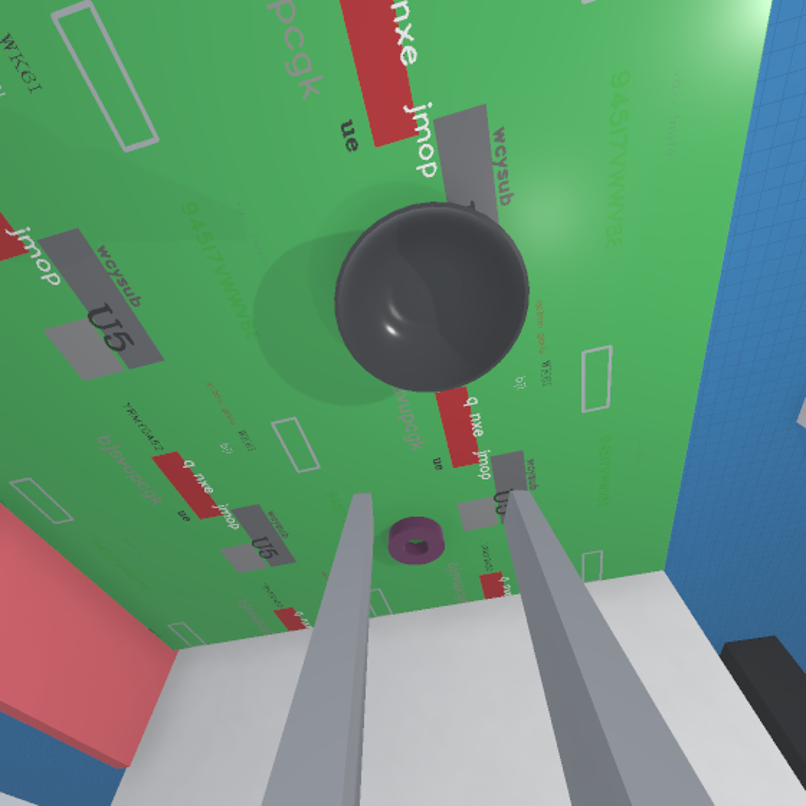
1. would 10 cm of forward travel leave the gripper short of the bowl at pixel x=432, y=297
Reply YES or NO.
YES
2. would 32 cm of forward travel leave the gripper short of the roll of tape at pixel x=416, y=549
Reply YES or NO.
NO
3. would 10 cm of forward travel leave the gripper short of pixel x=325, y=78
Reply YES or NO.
YES
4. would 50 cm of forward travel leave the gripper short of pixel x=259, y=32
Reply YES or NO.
NO
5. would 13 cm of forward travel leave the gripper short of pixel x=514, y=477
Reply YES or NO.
YES
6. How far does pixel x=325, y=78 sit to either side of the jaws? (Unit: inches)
2.3 in left
